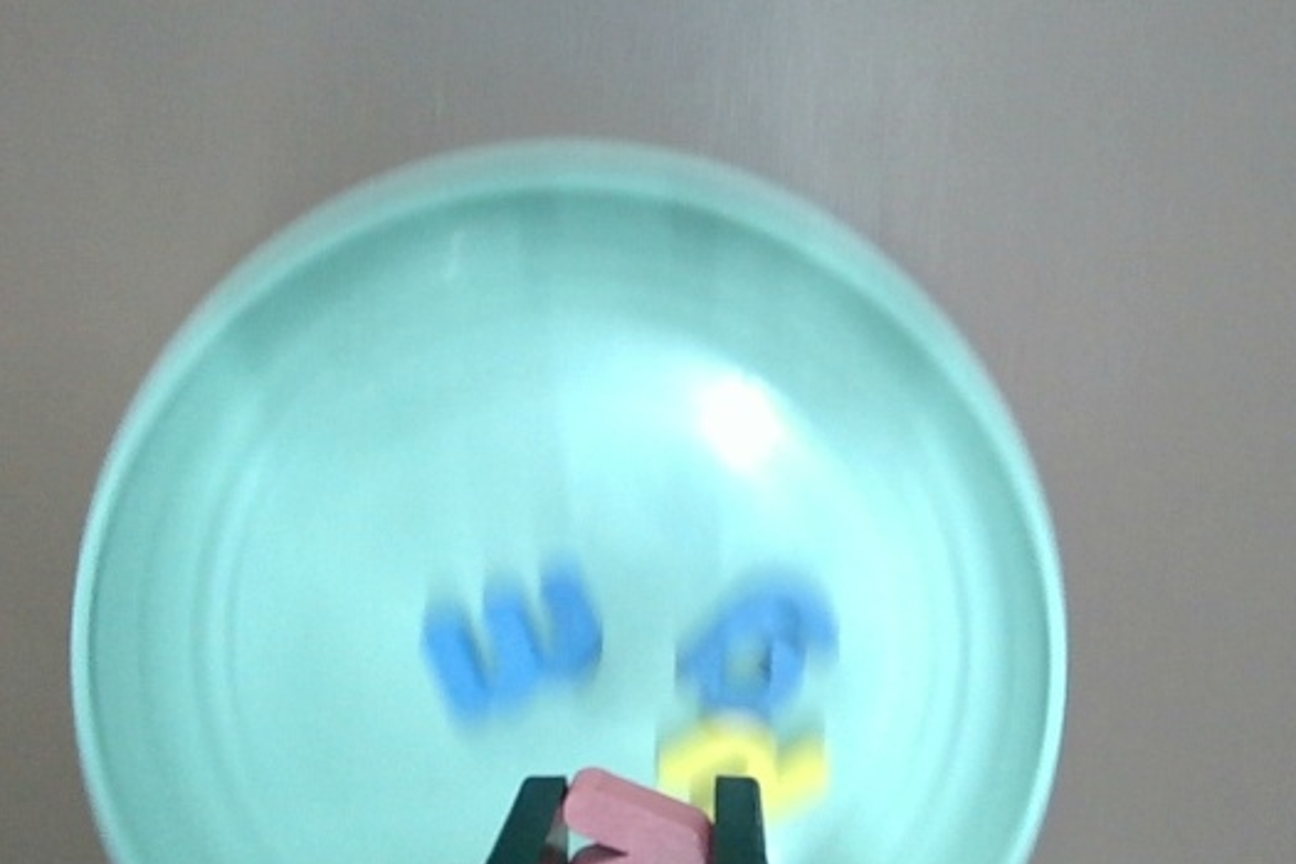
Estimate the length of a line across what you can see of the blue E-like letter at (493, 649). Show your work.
Physical span ≈ 3.9 cm
Edges: (432, 672), (599, 612)
Apparent span = √((599 - 432)² + (672 - 612)²) = 177 px
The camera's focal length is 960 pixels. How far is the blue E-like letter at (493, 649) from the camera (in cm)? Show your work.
Distance = focal length · physical span / apparent span = 960 · 3.9 / 177 = 21.2 cm
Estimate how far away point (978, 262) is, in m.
0.215
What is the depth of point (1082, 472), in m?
0.215
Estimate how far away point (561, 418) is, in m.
0.211
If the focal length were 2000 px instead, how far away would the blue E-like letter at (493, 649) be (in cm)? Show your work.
Distance = focal length · physical span / apparent span = 2000 · 3.9 / 177 = 44.1 cm
